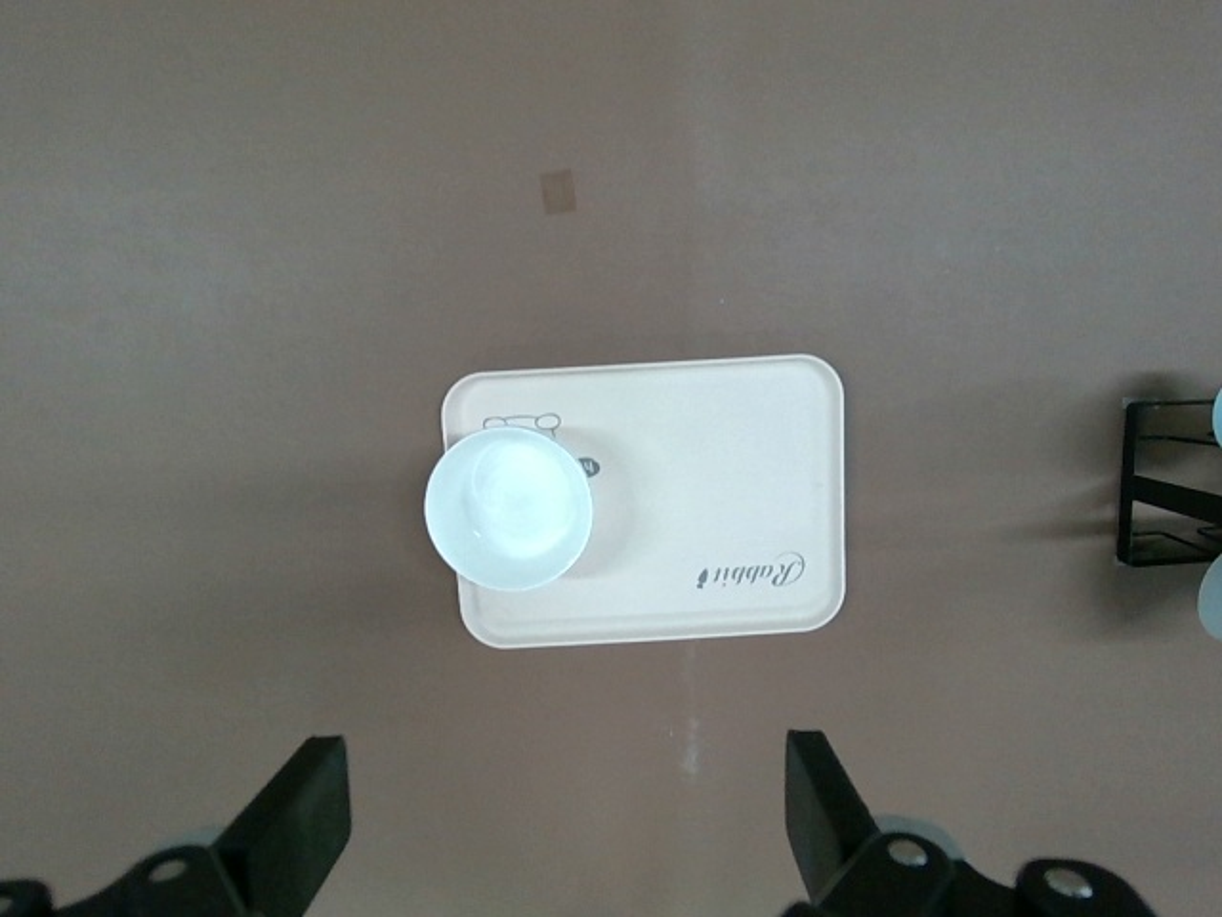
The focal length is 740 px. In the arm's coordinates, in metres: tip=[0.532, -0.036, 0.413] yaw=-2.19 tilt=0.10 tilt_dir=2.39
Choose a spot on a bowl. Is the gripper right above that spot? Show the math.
Bowl: pixel (506, 507)
Where the gripper would land: (610, 447)
Error right in the image ≈ -0.079 m
Error up in the image ≈ -0.042 m
Image right, in the arm's axes = (cos(yaw), sin(yaw)) = (cos(-2.19), sin(-2.19)) = (-0.580, -0.814)
Image up, in the arm's axes = (-sin(yaw), cos(yaw)) = (0.814, -0.580)
Move = error right × image right + error up × image up = -0.079 × (-0.580, -0.814) + (-0.042) × (0.814, -0.580) = (0.012, 0.089) m
Goal = tip + move = (0.532, -0.036) + (0.012, 0.089) = (0.544, 0.053) m
Length of the move = √(0.012² + 0.089²) = 0.090 m
Lined up (within 0.02 m)? 0.090 ≥ 0.02, so no
